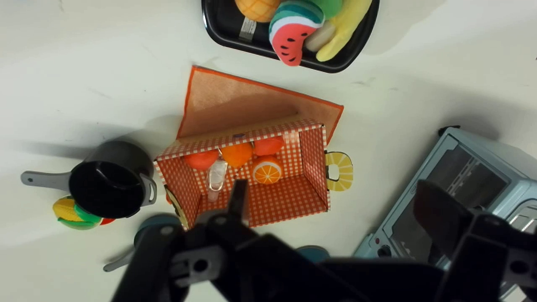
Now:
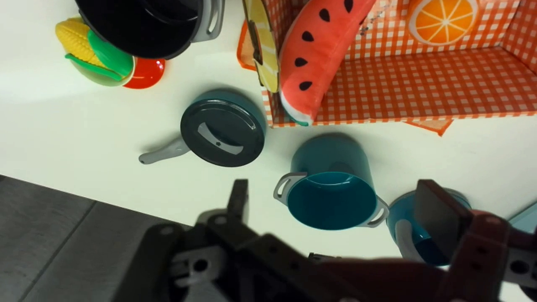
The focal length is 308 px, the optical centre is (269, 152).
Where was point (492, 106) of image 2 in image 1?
[296, 212]
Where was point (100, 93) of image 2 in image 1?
[73, 230]
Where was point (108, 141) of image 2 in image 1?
[78, 260]
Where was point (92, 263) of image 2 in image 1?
out of view
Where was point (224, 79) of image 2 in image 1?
[160, 209]
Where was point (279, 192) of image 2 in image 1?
hidden
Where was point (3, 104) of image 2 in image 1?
out of view
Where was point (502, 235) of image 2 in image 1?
on the gripper
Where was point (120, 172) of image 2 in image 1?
[87, 280]
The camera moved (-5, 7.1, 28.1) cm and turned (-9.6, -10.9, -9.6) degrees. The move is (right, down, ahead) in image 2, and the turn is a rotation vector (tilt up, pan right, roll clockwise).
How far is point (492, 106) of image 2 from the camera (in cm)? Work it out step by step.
In image 1: (296, 212)
Lens distortion: small
Without the rotation = (296, 212) rotated by (9.6, 10.9, 9.6) degrees = (349, 169)
Parallax in x = 349 − 492 = -143 px
Pixels from centre = 349 − 269 = 80 px
Depth = (focal length × move right − pixels from centre × move ahead) ÷ parallax = (308 × (-5) − 80 × 28.1) ÷ (-143) = (-1540 − 2248) ÷ (-143) = -3788 ÷ (-143) = 26.5 cm
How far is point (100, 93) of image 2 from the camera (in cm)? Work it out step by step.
In image 1: (73, 230)
Lens distortion: small
Without the rotation = (73, 230) rotated by (9.6, 10.9, 9.6) degrees = (145, 147)
Parallax in y = 147 − 93 = 54 px
Pixels from centre = 147 − 152 = -5 px
Depth = (focal length × move down − pixels from centre × move ahead) ÷ parallax = (308 × 7.1 − (-5) × 28.1) ÷ 54 = (2186.8 − (-140.5)) ÷ 54 = 2327.3 ÷ 54 = 43.1 cm
